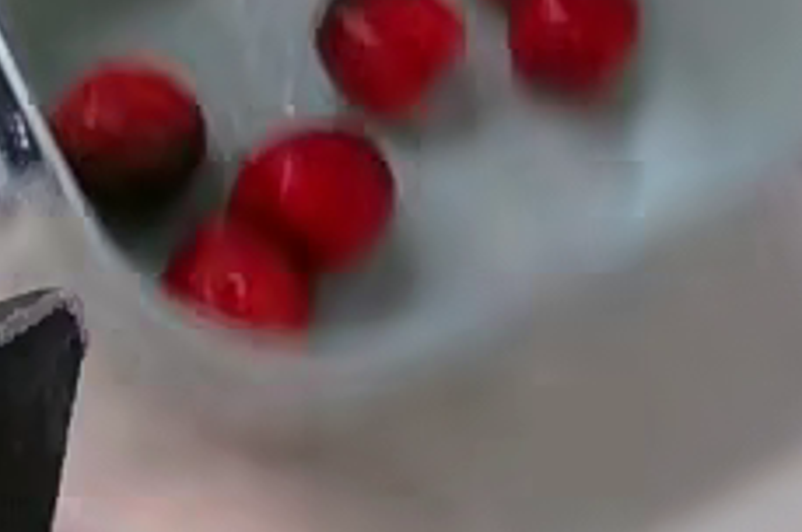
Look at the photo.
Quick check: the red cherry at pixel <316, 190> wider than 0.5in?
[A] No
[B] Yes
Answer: [B] Yes
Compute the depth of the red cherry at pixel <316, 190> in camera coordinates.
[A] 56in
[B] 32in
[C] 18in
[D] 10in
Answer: [D] 10in
